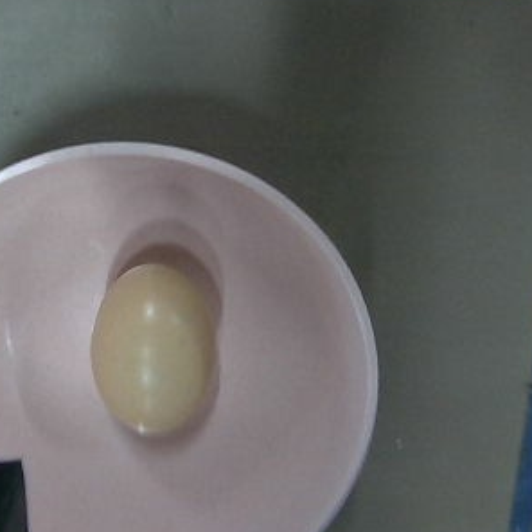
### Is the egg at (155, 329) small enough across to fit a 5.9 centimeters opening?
yep

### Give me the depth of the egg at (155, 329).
27.4 centimeters

